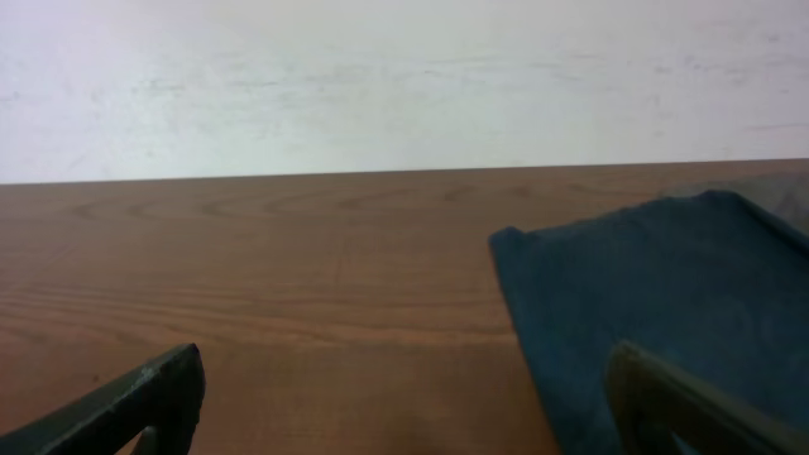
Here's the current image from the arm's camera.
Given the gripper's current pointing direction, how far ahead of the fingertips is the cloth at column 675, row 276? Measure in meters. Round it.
0.24 meters
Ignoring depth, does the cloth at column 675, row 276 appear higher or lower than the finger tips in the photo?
higher
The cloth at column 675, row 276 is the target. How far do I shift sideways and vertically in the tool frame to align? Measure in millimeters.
243 millimeters right; 120 millimeters down
